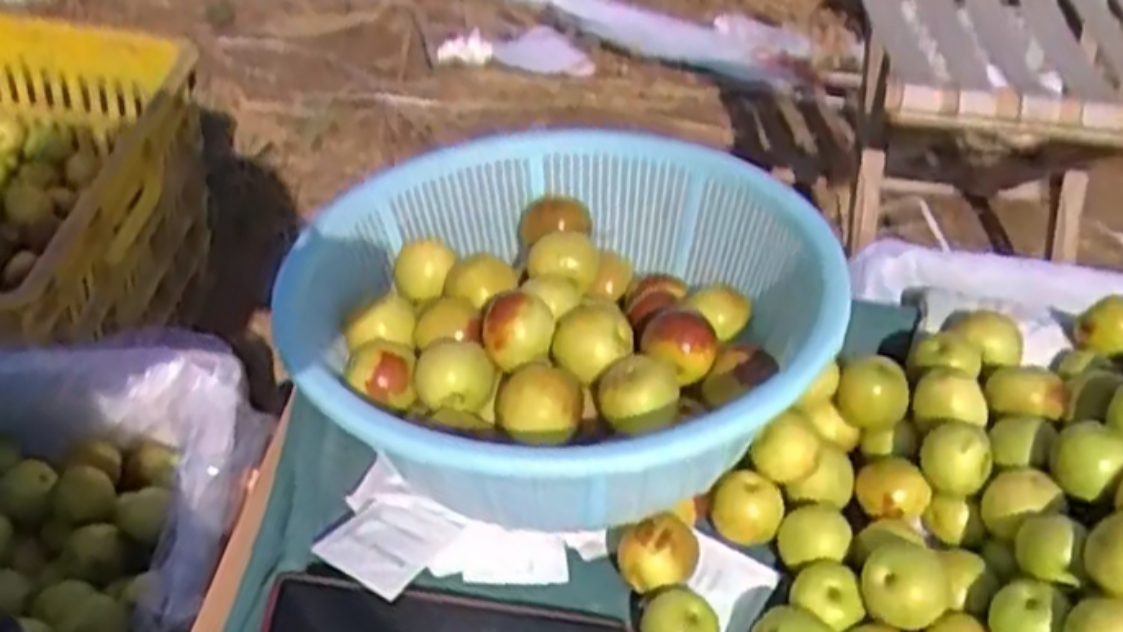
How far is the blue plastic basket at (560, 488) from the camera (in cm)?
56.0
